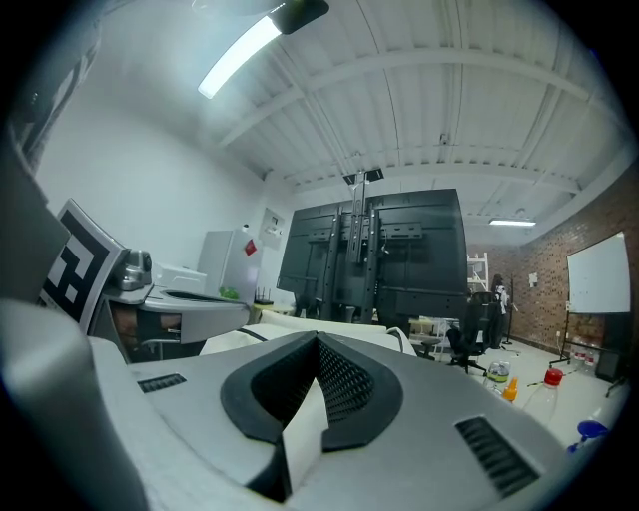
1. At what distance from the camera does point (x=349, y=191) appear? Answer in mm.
Approximately 2871mm.
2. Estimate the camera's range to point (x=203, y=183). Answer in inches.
61.6in.
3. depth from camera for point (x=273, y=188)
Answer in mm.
Its depth is about 2485mm.
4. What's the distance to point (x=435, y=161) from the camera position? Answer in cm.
Around 167.8cm.
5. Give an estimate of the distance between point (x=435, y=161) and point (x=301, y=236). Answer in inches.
About 90.5in, straight-line.
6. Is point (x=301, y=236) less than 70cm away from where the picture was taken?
No.
